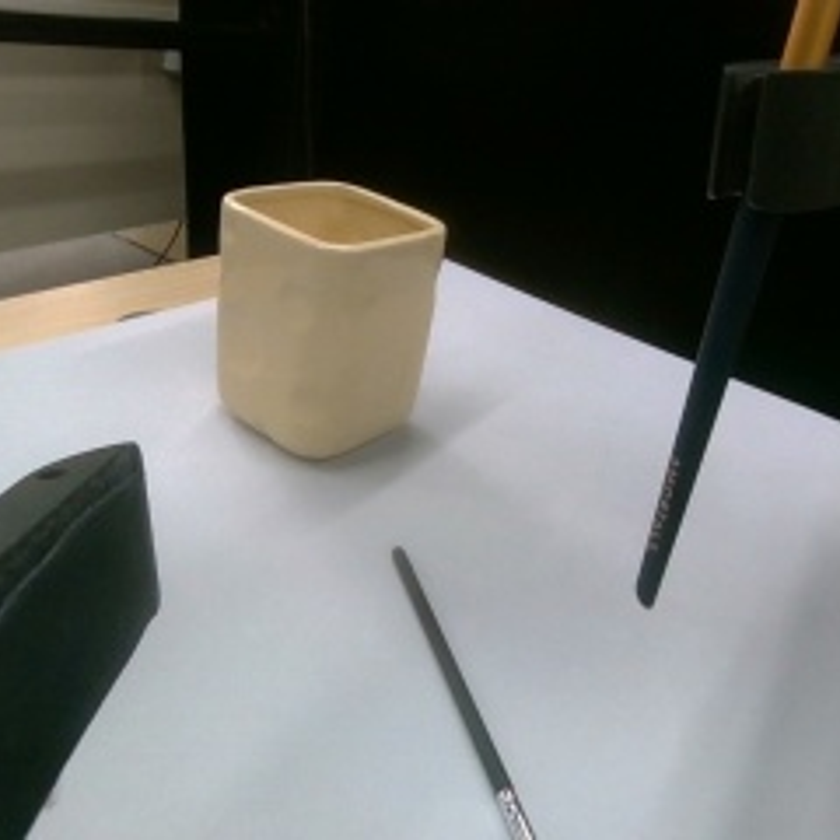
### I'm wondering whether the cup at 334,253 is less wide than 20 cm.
Yep.

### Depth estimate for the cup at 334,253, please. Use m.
0.305 m.

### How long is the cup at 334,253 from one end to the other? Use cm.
13.8 cm.

